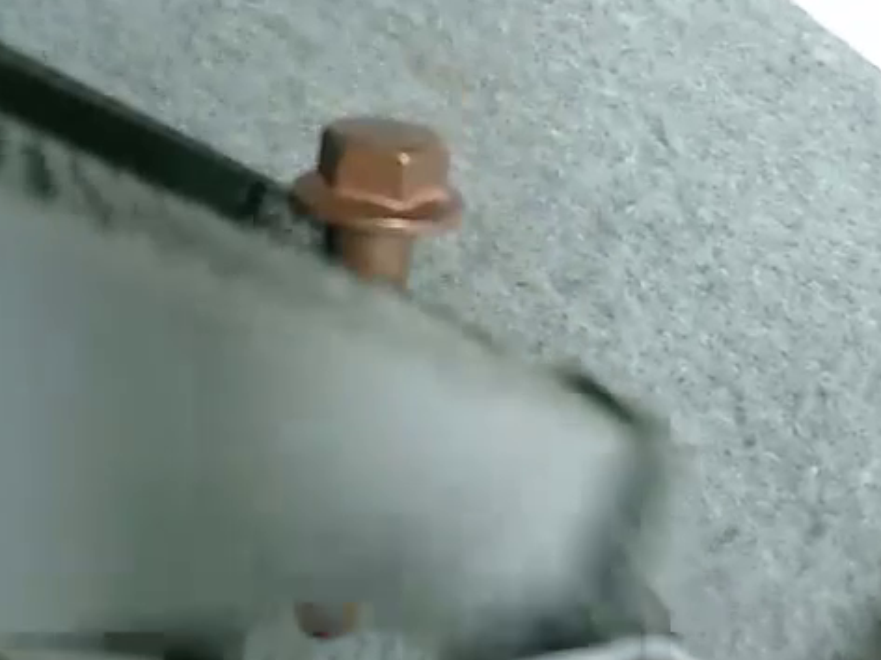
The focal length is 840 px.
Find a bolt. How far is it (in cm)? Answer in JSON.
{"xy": [379, 189], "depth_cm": 8.5}
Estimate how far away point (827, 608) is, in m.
0.214
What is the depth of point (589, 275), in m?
0.254
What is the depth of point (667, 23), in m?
0.358
